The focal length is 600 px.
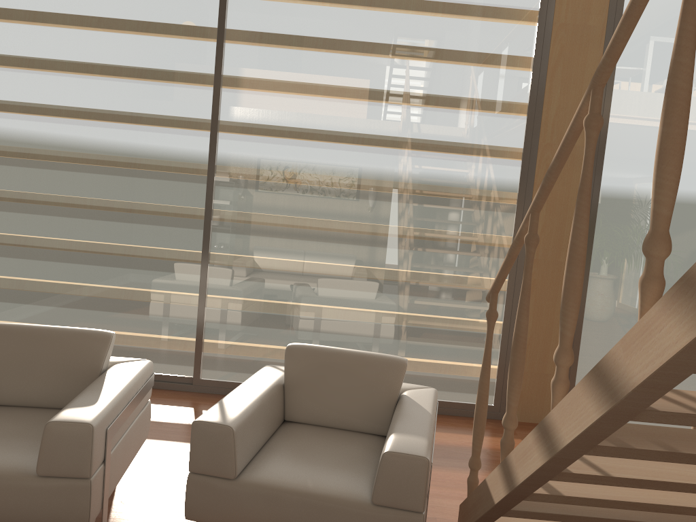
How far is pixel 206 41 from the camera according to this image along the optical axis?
4.10 m

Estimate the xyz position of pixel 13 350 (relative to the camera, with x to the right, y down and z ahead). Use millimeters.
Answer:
(-1490, 399, 2689)

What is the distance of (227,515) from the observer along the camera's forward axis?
7.30 ft

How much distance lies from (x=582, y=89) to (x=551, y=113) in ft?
0.85

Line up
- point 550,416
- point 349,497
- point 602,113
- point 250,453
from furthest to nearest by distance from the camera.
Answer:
point 602,113 → point 250,453 → point 349,497 → point 550,416

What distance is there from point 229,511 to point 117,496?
2.73 ft

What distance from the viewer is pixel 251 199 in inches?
164

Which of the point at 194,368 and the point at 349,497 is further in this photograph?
the point at 194,368

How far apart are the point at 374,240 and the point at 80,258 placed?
2068mm

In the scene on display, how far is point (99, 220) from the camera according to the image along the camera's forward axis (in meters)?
4.21

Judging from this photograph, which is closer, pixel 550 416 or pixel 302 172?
pixel 550 416

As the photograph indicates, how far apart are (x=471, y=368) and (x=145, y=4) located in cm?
336

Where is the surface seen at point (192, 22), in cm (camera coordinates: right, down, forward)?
(-106, -162, 409)

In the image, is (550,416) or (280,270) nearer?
(550,416)

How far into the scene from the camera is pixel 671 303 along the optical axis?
43.3 inches

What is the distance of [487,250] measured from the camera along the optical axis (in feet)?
13.8

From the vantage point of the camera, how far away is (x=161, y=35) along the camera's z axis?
4094 millimetres

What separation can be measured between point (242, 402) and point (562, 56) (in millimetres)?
3155

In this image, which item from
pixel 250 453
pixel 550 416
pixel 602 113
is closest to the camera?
pixel 550 416

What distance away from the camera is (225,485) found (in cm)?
222

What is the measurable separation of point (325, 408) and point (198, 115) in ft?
7.73

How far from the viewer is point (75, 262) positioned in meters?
4.23

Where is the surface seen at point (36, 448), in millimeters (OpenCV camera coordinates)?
(-1176, 709, 2274)
